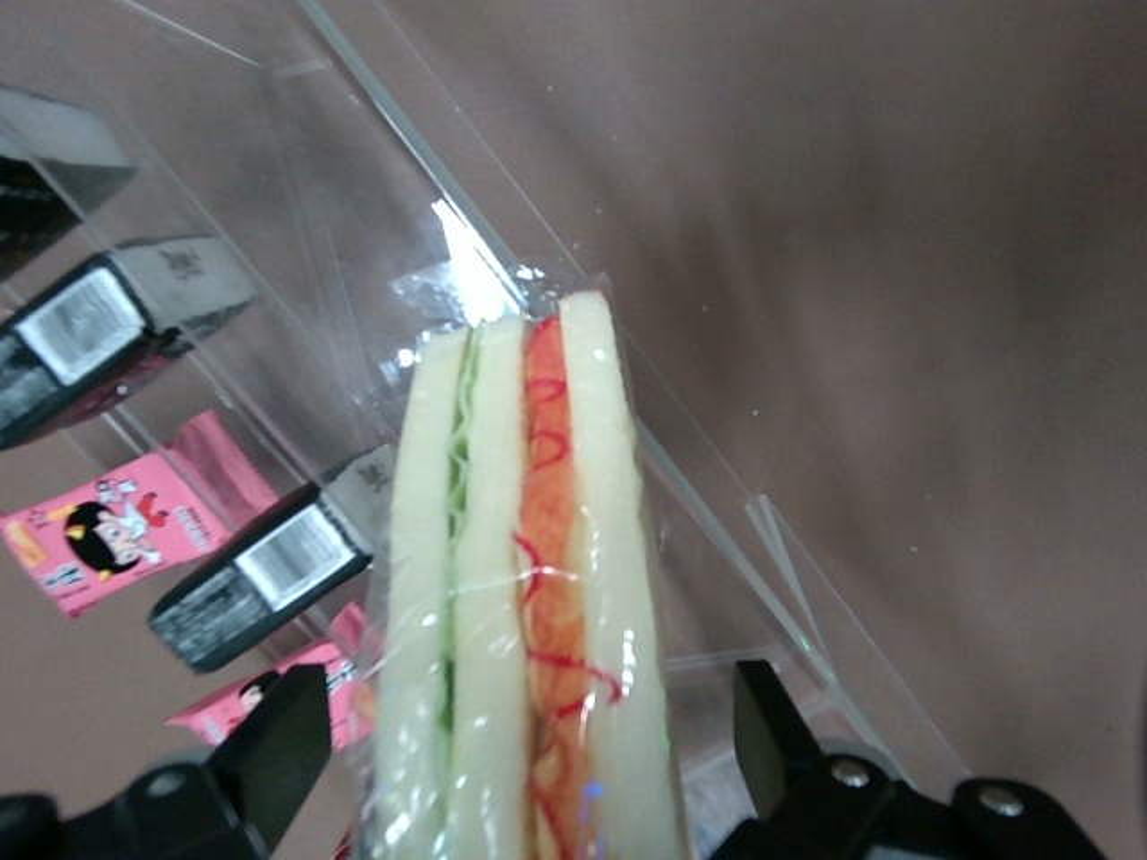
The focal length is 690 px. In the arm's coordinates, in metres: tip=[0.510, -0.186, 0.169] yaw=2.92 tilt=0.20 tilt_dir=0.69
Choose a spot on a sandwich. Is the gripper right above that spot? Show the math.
Sandwich: pixel (522, 611)
Where the gripper would land: (538, 668)
Error right in the image ≈ 0.003 m
Error up in the image ≈ 0.028 m
Image right, in the arm's axes = (cos(yaw), sin(yaw)) = (cos(2.92), sin(2.92)) = (-0.976, 0.220)
Image up, in the arm's axes = (-sin(yaw), cos(yaw)) = (-0.220, -0.976)
Move = error right × image right + error up × image up = 0.003 × (-0.976, 0.220) + 0.028 × (-0.220, -0.976) = (-0.009, -0.027) m
New position = tip + move = (0.510, -0.186) + (-0.009, -0.027) = (0.501, -0.213) m
Distance to move = √((-0.009)² + (-0.027)²) = 0.028 m
Lined up (within 0.02 m)? 0.028 ≥ 0.02, so no
